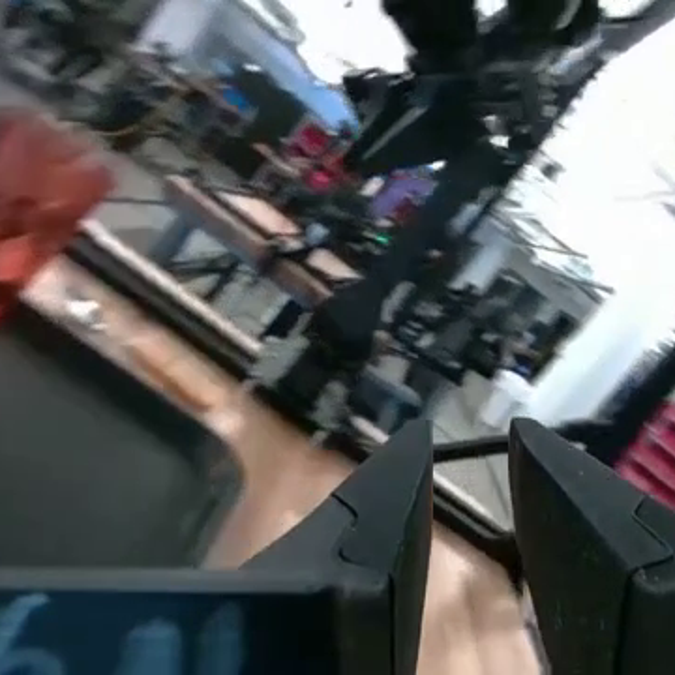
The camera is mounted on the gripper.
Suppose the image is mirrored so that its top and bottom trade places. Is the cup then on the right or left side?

Left.

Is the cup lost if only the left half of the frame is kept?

No.

